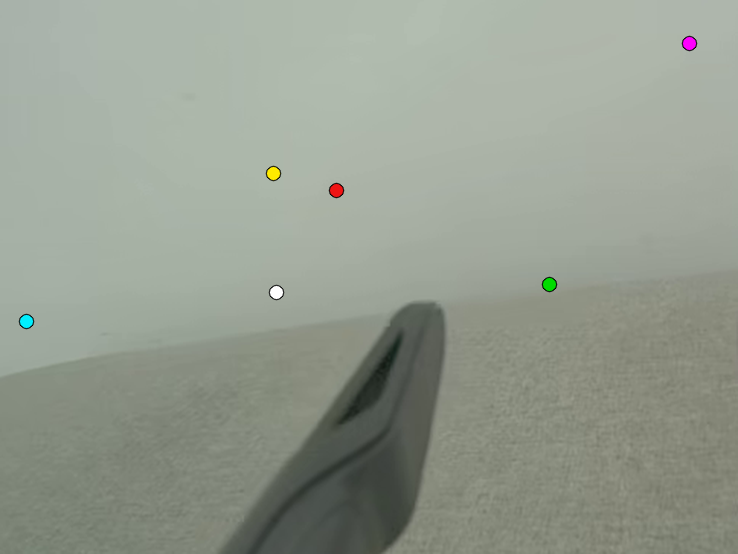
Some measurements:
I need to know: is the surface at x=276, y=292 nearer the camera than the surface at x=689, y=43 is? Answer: Nope.
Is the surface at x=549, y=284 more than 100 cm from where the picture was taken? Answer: Nope.
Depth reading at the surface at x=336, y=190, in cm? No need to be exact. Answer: The surface at x=336, y=190 sits about 72 cm away.
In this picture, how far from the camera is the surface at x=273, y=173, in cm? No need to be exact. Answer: Its depth is about 74 cm.
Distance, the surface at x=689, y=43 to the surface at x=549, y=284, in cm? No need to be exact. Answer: ~25 cm
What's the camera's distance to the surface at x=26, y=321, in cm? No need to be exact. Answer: 100 cm.
